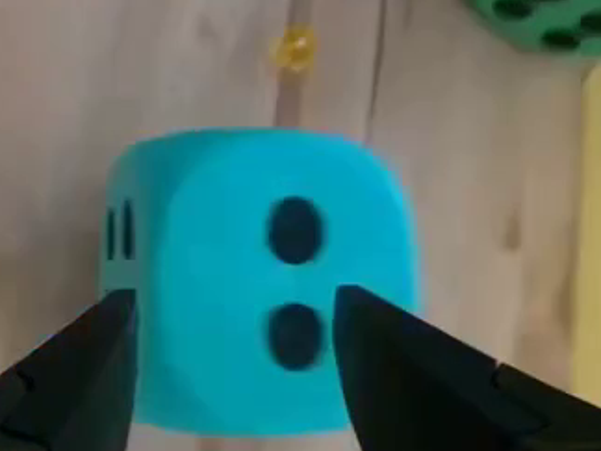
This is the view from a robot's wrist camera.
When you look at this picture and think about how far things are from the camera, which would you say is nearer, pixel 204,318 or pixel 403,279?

pixel 204,318

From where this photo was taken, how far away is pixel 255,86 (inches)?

approx. 10 in

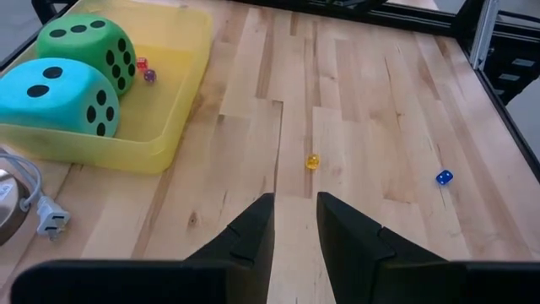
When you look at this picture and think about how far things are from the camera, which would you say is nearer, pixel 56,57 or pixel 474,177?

pixel 56,57

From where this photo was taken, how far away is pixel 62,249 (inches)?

approx. 10 in

